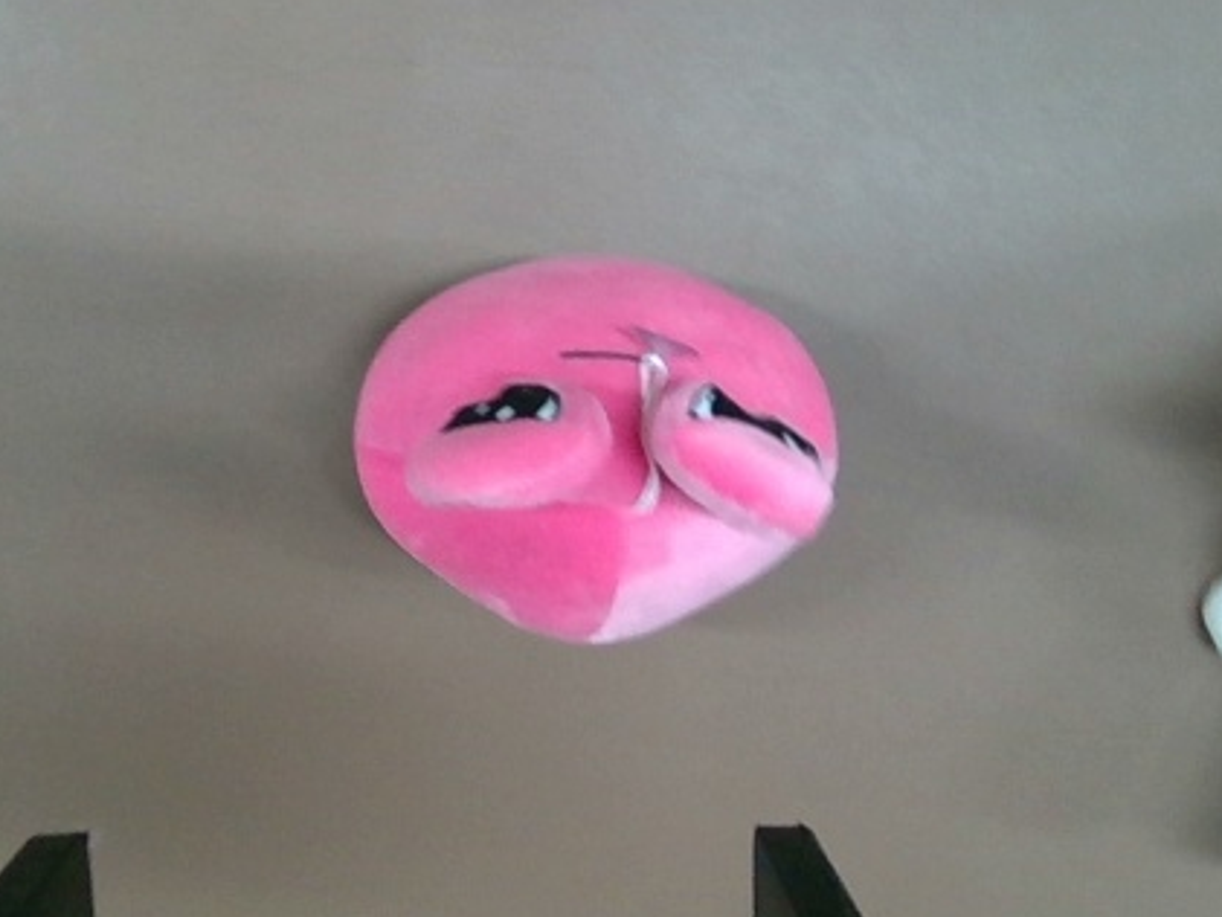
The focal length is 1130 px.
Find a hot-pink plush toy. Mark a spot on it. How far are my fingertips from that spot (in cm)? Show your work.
Where the fingertips would meet: at (423, 848), depth ~ 16.4 cm
Hot-pink plush toy: at (596, 436), depth ~ 33.1 cm
Ahead = object depth - fingertip depth = 33.1 - 16.4 = 16.7 cm
Right of the fingertips ~ 4.0 cm
Down from the fingertips ~ -6.1 cm
Straight-line distance = sqrt(ahead**2 + right**2 + down**2) = sqrt(16.7**2 + 4.0**2 + (-6.1)**2) = 18.2 cm
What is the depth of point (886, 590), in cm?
51.8
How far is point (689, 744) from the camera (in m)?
0.545
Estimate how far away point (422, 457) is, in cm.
34.0
